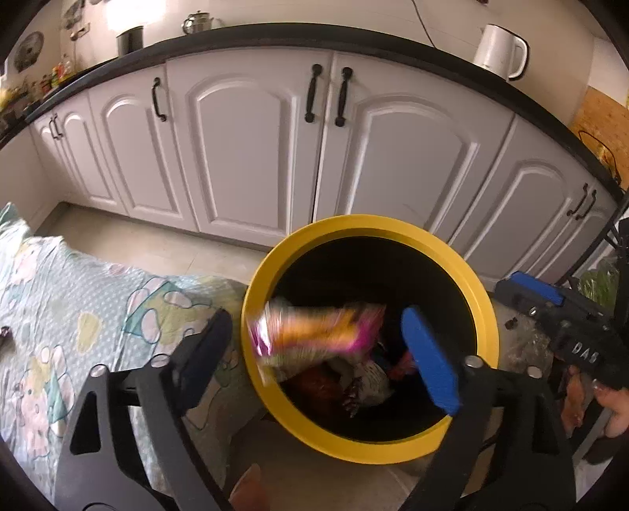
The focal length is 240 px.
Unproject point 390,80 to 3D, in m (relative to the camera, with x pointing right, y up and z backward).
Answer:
(0.142, 0.317, -0.356)

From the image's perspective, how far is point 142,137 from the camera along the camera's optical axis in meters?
0.52

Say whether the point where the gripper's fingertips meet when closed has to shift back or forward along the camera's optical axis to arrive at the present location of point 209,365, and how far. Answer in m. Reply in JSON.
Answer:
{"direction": "back", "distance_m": 0.043}

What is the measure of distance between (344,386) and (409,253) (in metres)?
0.23

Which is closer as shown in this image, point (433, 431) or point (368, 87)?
point (433, 431)

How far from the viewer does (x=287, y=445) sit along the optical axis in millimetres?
211

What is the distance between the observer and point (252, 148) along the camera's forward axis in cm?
52.6

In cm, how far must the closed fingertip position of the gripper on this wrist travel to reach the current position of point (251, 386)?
11.1

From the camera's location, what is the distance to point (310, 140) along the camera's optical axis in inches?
19.25

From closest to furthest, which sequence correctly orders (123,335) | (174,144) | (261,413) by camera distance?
(123,335)
(261,413)
(174,144)

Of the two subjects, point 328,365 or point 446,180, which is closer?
point 328,365

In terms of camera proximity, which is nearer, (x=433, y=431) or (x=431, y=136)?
(x=433, y=431)

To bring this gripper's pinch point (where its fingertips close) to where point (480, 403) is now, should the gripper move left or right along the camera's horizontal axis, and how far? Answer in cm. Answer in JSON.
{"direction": "right", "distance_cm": 5.3}

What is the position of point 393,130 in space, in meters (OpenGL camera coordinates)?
(0.160, 0.243, -0.432)

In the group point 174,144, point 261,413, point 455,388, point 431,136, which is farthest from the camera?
point 174,144

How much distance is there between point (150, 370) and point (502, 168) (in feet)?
2.13

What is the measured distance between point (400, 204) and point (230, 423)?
56.1 centimetres

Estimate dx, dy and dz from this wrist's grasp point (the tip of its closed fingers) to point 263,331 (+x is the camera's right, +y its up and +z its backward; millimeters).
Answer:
(-41, -31, -55)

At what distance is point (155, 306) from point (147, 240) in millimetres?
931

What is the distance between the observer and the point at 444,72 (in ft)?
1.00

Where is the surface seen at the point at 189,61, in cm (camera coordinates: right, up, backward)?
(-27.7, 41.9, -36.0)

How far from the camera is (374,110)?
1.345 feet

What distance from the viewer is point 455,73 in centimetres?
29.4

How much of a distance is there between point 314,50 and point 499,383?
0.51 metres

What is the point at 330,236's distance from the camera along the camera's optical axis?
284mm

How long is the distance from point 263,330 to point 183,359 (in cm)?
11.6

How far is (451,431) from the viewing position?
0.149 feet
